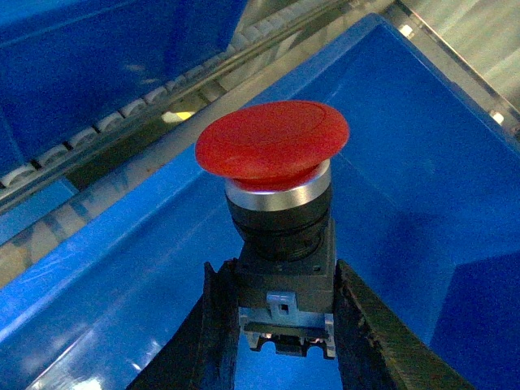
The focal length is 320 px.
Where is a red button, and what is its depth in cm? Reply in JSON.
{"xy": [270, 145], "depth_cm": 7.6}
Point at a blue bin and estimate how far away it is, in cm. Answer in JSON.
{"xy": [421, 239], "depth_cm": 47.7}
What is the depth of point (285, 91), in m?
0.239
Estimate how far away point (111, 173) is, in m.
0.321
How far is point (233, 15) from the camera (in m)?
0.411
